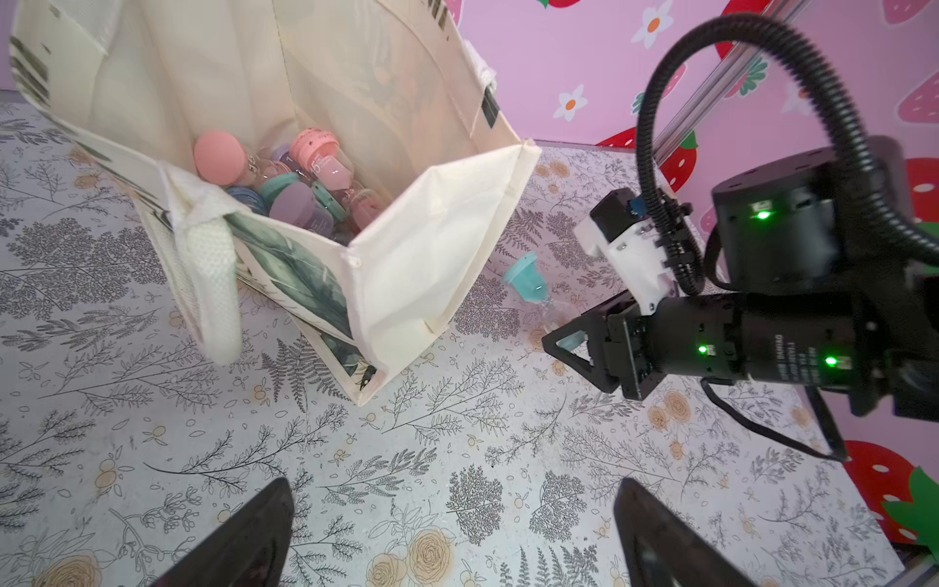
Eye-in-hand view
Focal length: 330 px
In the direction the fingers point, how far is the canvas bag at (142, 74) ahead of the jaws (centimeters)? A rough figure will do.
17 centimeters

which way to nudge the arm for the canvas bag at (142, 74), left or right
left

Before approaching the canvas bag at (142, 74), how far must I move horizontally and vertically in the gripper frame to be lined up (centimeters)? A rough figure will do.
left 19 centimeters, then up 11 centimeters

